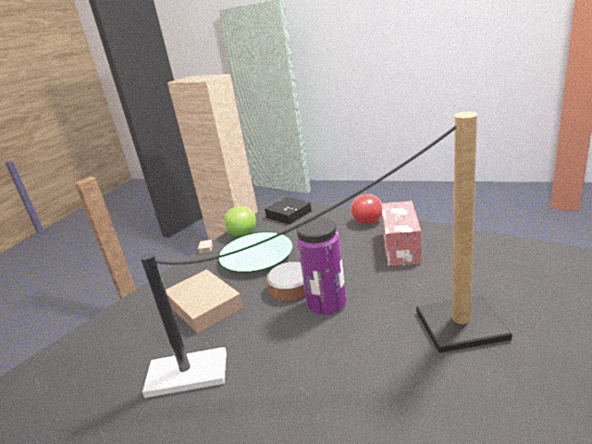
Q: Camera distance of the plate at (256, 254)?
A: Somewhere near 952 millimeters.
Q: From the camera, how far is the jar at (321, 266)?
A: It's 694 millimeters away.
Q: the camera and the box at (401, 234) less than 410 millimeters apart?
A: No
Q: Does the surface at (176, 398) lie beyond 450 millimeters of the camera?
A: Yes
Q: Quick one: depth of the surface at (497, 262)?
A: Maybe 807 millimeters.
